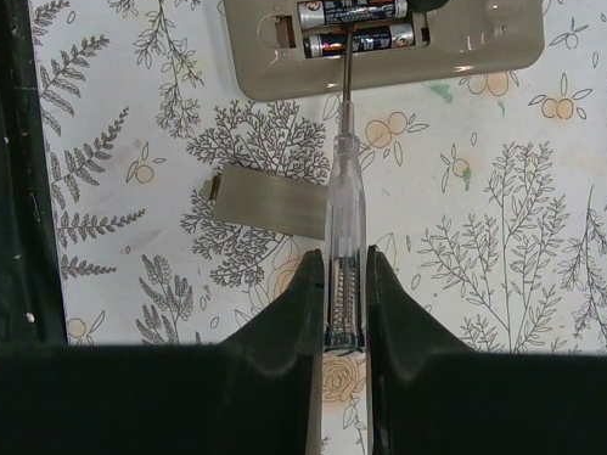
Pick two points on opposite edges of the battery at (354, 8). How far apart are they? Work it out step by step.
Physical size: about 4.3 cm
Endpoints: (300, 16), (408, 2)
Size in pixels = sqrt((408 - 300)^2 + (16 - 2)^2) = 109 px
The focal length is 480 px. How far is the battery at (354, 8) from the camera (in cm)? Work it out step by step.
Distance = focal length * physical size / size in pixels = 480 * 4.3 / 109 = 18.9 cm
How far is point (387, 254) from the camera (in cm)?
22.1
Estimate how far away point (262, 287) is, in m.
0.213
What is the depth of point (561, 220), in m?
0.232
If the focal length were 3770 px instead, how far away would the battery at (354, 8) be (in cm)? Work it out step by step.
Distance = focal length * physical size / size in pixels = 3770 * 4.3 / 109 = 148.7 cm
